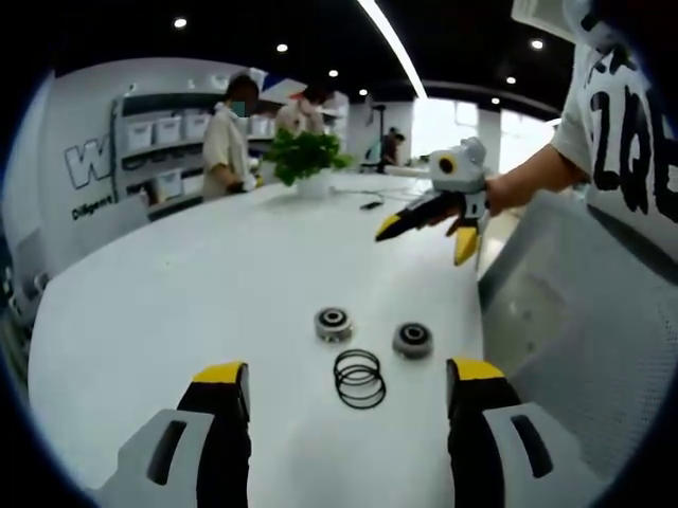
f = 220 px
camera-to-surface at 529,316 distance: 22.0 cm.
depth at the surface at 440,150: 26.6 cm.
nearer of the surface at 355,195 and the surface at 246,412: The surface at 246,412.
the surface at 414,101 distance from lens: 388.0 cm.
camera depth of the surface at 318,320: 23.8 cm.
